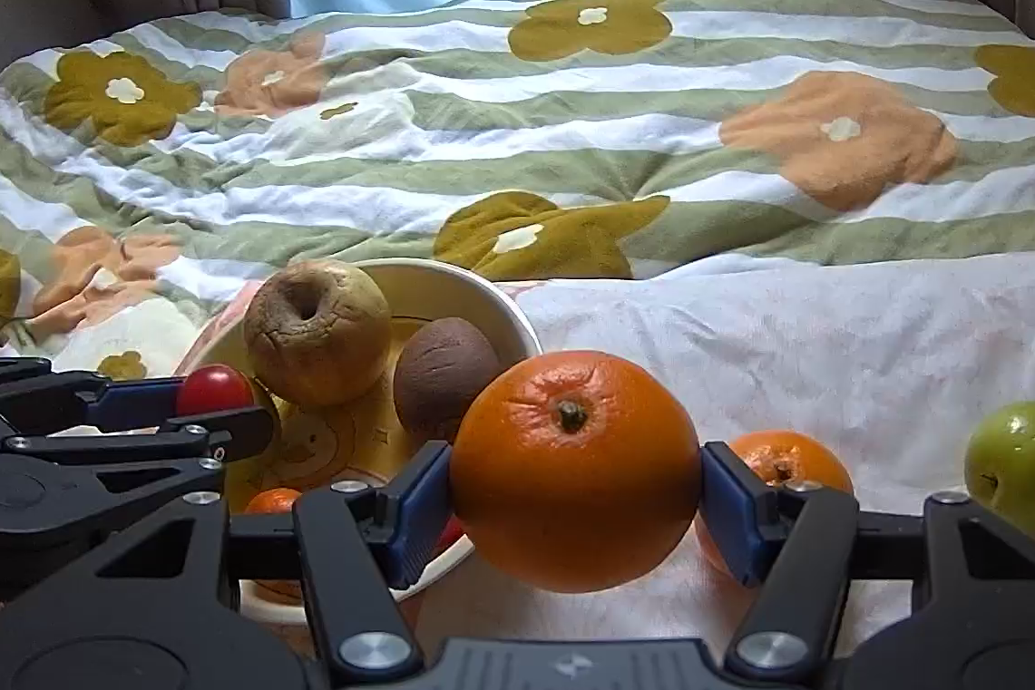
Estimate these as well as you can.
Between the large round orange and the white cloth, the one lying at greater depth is the white cloth.
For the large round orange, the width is 0.049 m.
